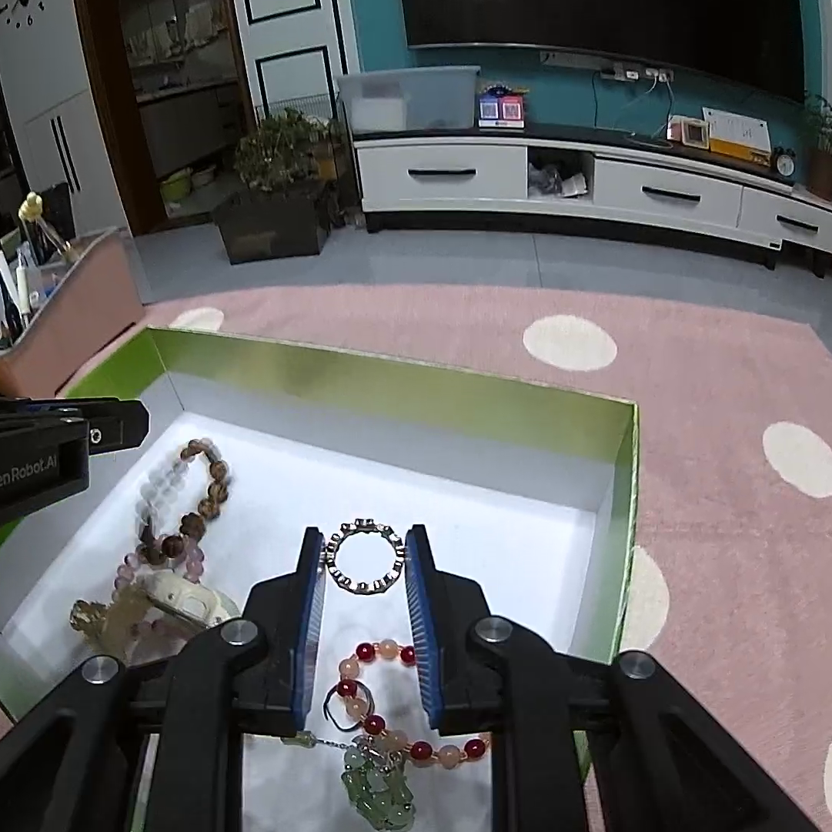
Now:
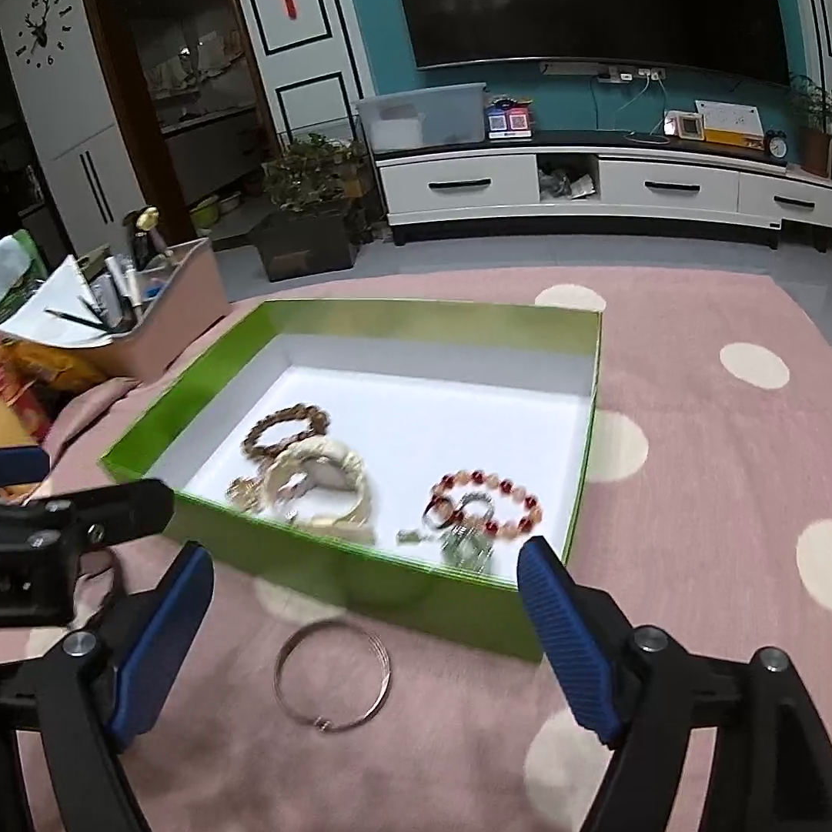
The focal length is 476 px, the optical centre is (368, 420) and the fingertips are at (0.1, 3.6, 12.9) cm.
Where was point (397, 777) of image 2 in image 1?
out of view
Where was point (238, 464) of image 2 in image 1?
[92, 566]
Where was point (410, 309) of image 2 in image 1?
[345, 363]
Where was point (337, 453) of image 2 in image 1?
[196, 612]
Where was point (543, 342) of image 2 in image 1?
[532, 432]
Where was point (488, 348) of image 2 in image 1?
[451, 430]
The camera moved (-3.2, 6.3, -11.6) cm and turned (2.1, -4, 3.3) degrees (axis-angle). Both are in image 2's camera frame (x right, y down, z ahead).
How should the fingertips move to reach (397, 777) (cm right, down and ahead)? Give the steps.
Match in image 1: out of view, so can't triangulate
Depth by eye ≈ 16.7 cm
Right of the camera ≈ 1.3 cm
Down from the camera ≈ 15.9 cm
Offset = (right, down, depth) − fingertips = (1.3, 15.9, 16.7) − (0.1, 3.6, 12.9) = (1.2, 12.3, 3.8) cm
Would the fingertips close on that exact spot? no
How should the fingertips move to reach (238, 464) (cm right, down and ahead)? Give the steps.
Match in image 1: (92, 566)
Lens distortion: too large to triangulate
Depth by eye ≈ 35.2 cm
Right of the camera ≈ -9.9 cm
Down from the camera ≈ 3.4 cm
Offset = (right, down, depth) − fingertips = (-9.9, 3.4, 35.2) − (0.1, 3.6, 12.9) = (-10.0, -0.2, 22.3) cm
Would the fingertips close on that exact spot? no
